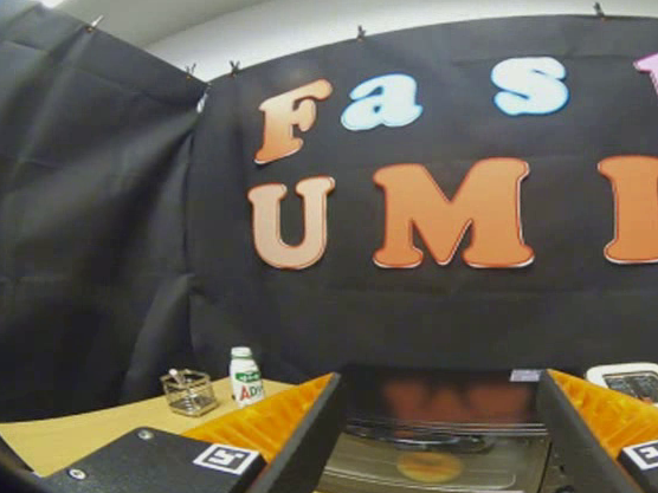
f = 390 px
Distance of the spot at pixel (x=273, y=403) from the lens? The camera is 126 mm from the spot at pixel (x=273, y=403).
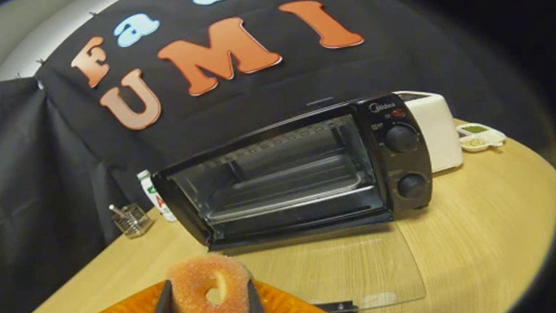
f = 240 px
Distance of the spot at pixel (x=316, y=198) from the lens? The camera is 301 mm from the spot at pixel (x=316, y=198).
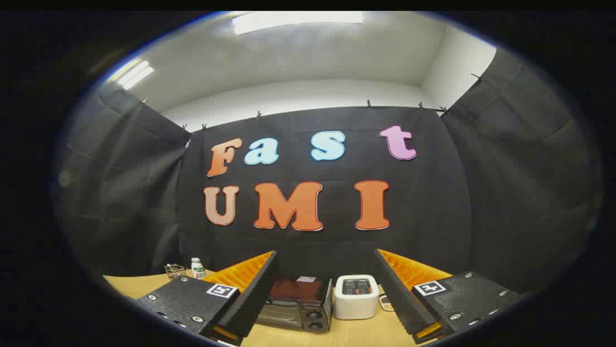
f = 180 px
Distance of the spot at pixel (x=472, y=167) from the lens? The camera is 725 mm from the spot at pixel (x=472, y=167).
